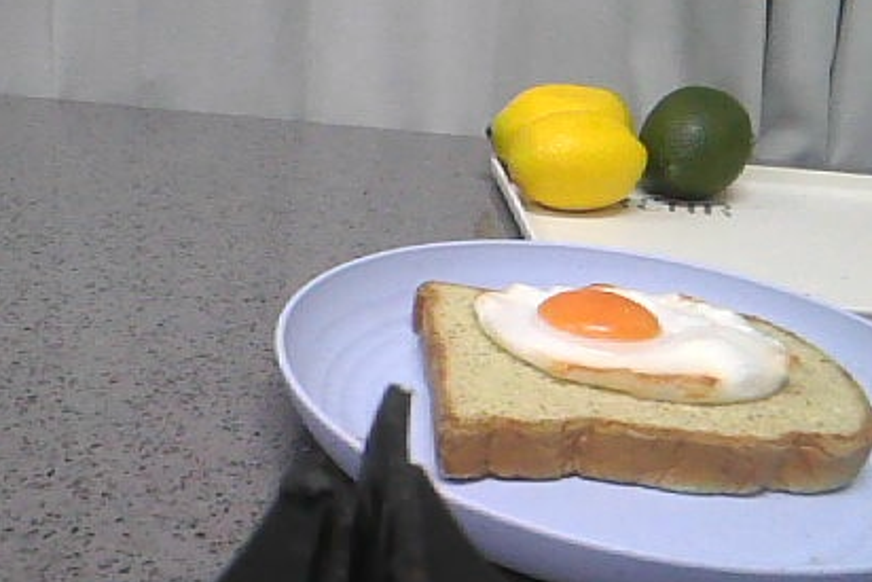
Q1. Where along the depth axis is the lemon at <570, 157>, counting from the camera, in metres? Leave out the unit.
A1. 0.569

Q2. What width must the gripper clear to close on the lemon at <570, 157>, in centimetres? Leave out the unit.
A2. 7.7

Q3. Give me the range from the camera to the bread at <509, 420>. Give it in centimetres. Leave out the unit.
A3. 30.1

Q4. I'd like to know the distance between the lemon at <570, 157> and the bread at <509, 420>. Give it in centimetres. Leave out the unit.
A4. 29.9

